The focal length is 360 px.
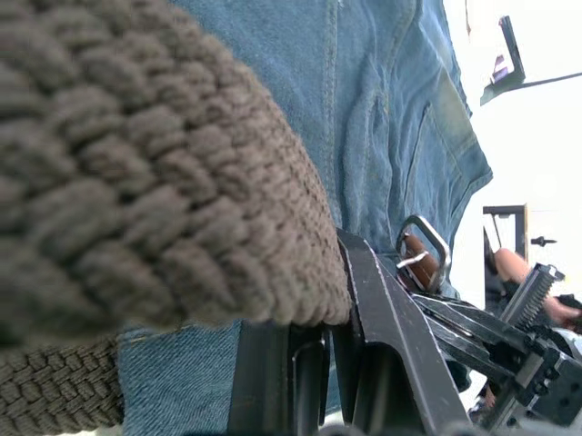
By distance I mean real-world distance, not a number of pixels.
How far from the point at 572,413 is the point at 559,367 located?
0.022 metres

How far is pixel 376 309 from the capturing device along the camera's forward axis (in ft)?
0.215

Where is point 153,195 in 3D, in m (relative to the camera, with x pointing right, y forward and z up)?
(-0.017, 0.046, 0.002)

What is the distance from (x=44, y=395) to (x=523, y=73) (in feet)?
3.665

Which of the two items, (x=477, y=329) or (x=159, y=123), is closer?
(x=159, y=123)

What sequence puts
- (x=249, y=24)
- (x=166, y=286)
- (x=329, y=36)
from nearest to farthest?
1. (x=166, y=286)
2. (x=249, y=24)
3. (x=329, y=36)

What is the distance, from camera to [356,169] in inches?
9.13

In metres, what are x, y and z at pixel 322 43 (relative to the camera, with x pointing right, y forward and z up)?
(0.020, 0.208, 0.099)

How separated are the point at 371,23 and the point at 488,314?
0.203 m

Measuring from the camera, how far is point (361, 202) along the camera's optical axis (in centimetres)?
23.3

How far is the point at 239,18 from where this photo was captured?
15.6cm

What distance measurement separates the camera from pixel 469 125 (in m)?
0.424

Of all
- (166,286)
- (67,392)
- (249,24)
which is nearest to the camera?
(166,286)

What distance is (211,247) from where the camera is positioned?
0.049 meters

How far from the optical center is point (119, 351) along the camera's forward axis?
0.362 ft

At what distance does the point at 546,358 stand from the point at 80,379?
0.209m

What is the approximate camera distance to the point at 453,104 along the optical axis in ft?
1.275

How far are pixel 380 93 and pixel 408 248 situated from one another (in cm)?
11.7

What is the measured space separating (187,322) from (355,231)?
0.607 feet

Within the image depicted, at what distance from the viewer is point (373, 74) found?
257 mm

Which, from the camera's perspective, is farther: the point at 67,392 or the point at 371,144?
the point at 371,144

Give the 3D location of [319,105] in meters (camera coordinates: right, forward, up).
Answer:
(0.018, 0.205, 0.062)

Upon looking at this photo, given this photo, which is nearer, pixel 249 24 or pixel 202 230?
pixel 202 230
